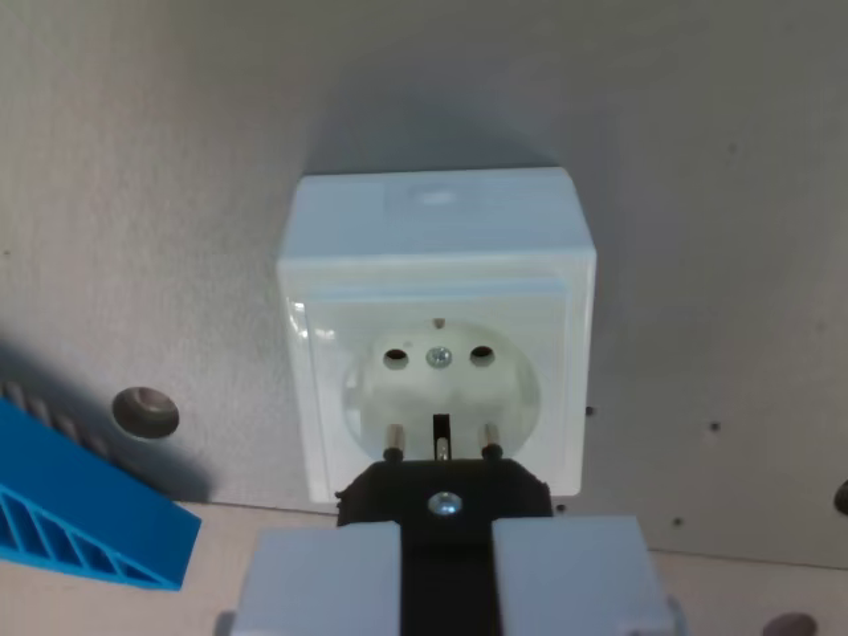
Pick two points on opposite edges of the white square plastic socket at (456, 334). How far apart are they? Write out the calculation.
Actual span ≈ 5.9 cm
Edges: (290, 339), (590, 330)
Span in pixels = √((590 - 290)² + (339 - 330)²) = 300 px
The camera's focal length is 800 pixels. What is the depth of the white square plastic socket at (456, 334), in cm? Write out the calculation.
Depth = focal length × actual span / span in pixels = 800 × 5.9 / 300 = 15.7 cm
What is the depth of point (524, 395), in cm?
16.7
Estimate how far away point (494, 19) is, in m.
0.17
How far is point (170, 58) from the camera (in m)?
0.17
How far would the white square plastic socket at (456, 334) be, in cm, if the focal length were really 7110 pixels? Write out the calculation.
Depth = focal length × actual span / span in pixels = 7110 × 5.9 / 300 = 139.8 cm
